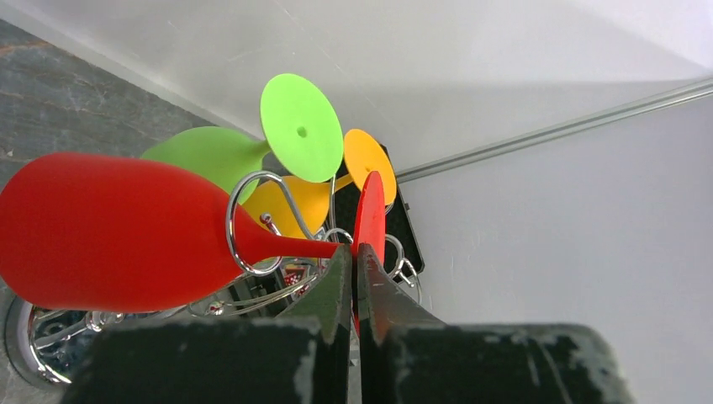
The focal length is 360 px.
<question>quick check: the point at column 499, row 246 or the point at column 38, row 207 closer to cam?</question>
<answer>the point at column 38, row 207</answer>
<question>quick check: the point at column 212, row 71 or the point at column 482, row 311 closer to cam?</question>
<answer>the point at column 212, row 71</answer>
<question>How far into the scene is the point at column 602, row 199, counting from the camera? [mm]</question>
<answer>851mm</answer>
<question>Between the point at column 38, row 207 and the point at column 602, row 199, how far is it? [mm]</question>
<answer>993mm</answer>
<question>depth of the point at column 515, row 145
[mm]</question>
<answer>950mm</answer>
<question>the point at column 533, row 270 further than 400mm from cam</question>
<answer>yes</answer>
